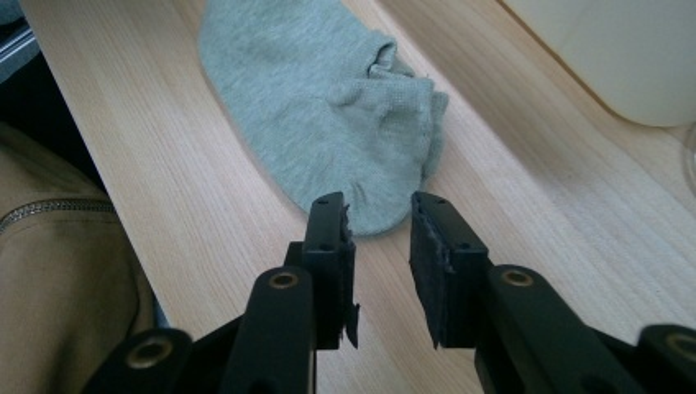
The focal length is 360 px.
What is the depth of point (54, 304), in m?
0.168
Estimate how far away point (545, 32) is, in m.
0.155
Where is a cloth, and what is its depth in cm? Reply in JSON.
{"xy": [76, 294], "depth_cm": 17.5}
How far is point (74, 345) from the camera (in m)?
0.171
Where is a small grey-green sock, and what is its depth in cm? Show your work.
Pixel: (337, 114)
Opposite edges: (257, 155), (384, 36)
Apparent size = √((384 - 257)² + (155 - 36)²) = 174 px
Physical size ≈ 8.0 cm
Distance from the camera = focal length · physical size / apparent size = 360 · 8.0 / 174 = 16.6 cm
